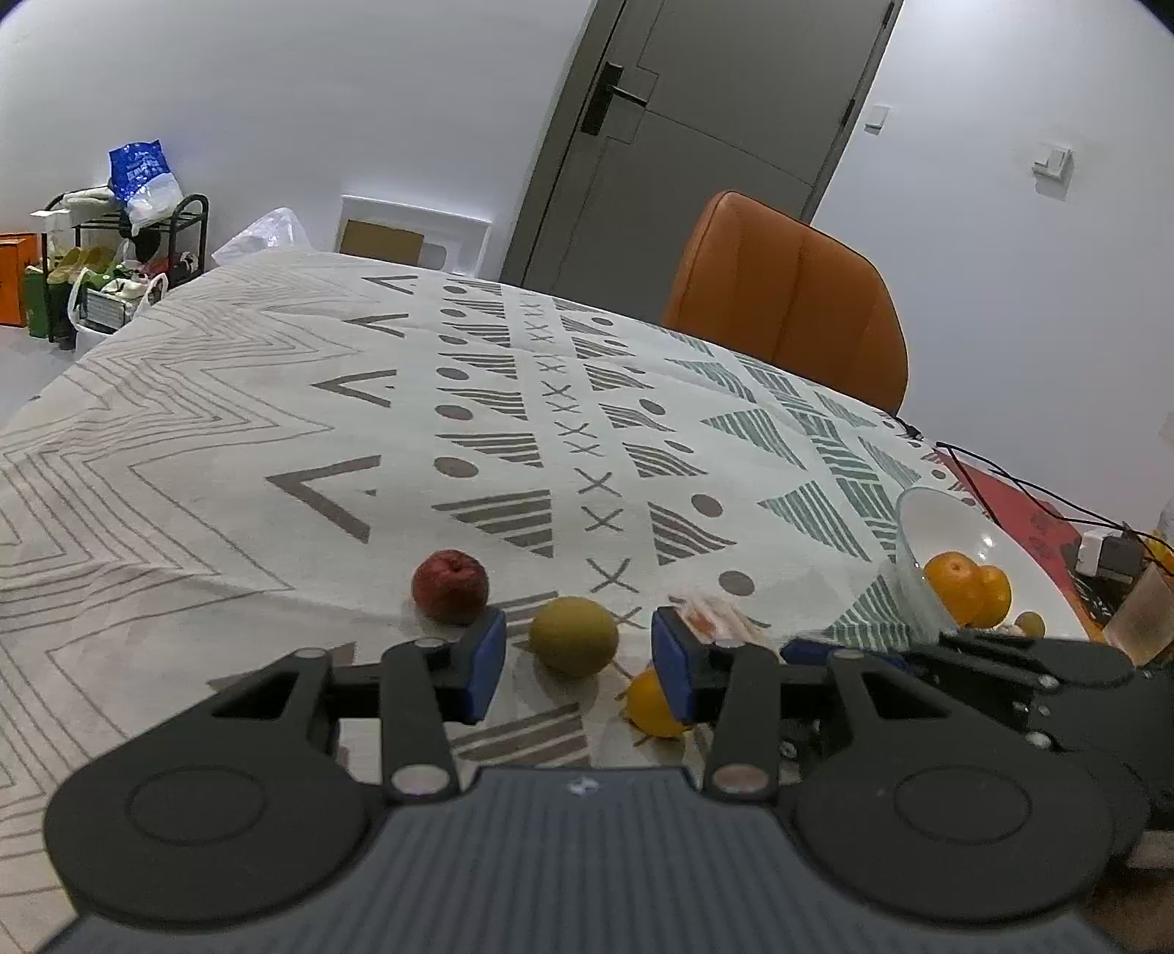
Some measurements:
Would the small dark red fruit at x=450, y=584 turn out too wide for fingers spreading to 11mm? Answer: Yes
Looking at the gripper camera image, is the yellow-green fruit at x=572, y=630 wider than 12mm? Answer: Yes
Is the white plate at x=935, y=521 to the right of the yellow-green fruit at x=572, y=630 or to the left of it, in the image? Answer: right
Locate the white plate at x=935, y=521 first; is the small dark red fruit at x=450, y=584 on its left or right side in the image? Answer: left
